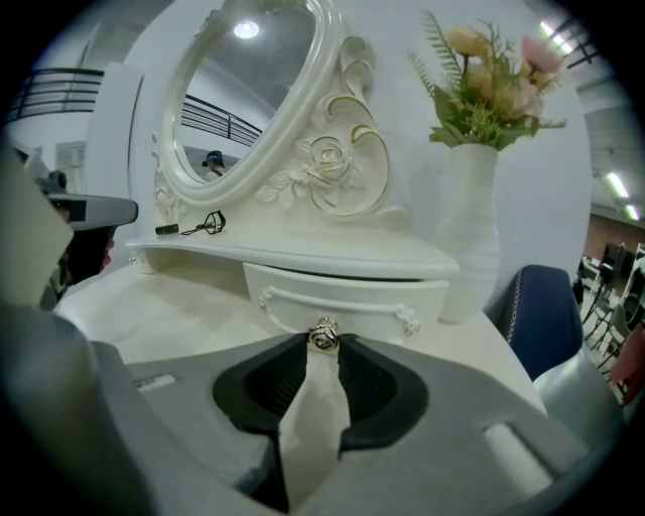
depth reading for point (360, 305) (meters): 0.108
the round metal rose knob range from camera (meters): 0.102
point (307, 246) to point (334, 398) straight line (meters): 0.127
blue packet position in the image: Can't see any blue packet
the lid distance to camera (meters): Not visible
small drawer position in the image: (343, 300)
